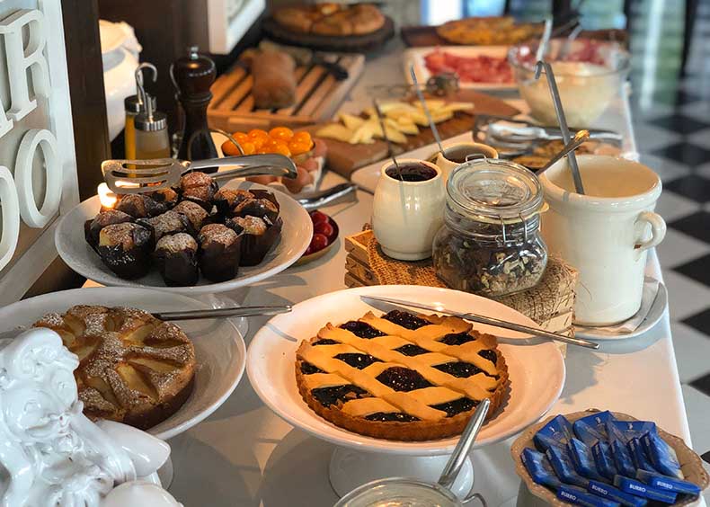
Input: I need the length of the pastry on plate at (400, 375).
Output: 0.22 meters
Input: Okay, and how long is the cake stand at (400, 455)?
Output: 0.33 meters
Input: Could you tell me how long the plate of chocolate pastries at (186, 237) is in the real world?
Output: 0.30 meters
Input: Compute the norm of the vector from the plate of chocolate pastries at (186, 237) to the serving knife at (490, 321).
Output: 0.36 meters
